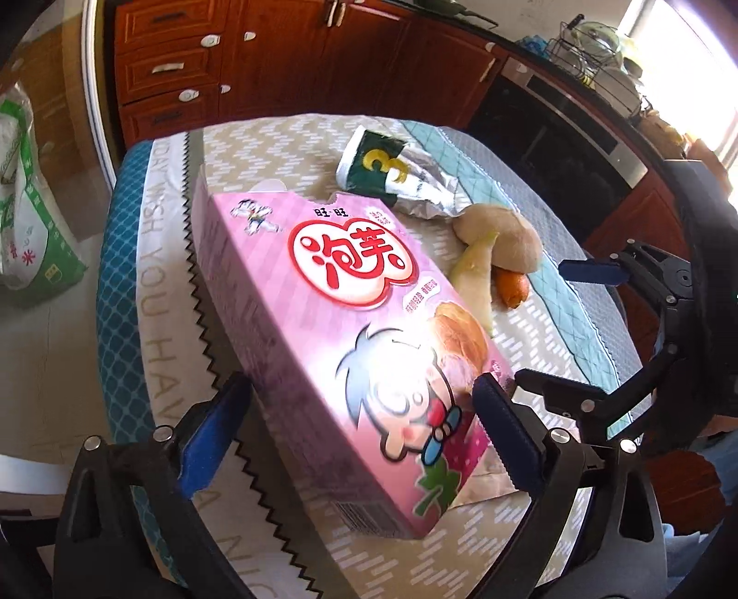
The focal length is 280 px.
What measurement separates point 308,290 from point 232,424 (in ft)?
0.196

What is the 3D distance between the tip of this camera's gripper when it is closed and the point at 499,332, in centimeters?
13.8

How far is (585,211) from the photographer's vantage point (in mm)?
617

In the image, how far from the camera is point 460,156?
0.364 metres

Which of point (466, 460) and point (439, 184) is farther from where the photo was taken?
point (439, 184)

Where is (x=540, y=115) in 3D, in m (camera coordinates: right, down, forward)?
(0.569, -0.579, 0.615)

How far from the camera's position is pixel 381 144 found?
0.839 ft

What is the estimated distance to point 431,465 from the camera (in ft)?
0.271

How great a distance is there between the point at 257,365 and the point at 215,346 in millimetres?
59

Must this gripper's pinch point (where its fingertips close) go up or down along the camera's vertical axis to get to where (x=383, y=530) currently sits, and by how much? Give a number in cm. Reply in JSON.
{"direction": "down", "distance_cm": 5.0}

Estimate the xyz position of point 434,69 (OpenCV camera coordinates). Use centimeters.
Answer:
(30.9, -95.6, 85.6)

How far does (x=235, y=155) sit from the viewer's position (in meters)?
0.232

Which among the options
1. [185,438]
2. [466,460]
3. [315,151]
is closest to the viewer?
[185,438]

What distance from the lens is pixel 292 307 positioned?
0.091m

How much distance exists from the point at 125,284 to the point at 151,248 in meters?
0.034

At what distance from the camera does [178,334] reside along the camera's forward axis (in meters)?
0.139

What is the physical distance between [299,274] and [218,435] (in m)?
0.065

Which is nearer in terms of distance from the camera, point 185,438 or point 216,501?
point 185,438

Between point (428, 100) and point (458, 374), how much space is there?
1.252 metres

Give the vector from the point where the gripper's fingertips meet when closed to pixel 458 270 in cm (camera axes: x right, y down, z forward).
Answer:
(7.8, -5.8, 8.4)

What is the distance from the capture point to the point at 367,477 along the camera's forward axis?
0.240 ft

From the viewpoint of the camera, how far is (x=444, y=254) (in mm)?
235

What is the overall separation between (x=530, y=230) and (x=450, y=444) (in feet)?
0.708

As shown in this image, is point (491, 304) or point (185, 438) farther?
point (491, 304)

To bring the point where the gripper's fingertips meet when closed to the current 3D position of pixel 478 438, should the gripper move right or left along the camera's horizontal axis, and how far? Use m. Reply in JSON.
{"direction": "right", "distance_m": 0.050}

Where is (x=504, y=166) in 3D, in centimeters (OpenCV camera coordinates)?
(25.5, -23.5, 41.4)

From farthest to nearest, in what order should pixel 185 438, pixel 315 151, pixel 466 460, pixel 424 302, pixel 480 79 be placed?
pixel 480 79, pixel 315 151, pixel 424 302, pixel 466 460, pixel 185 438
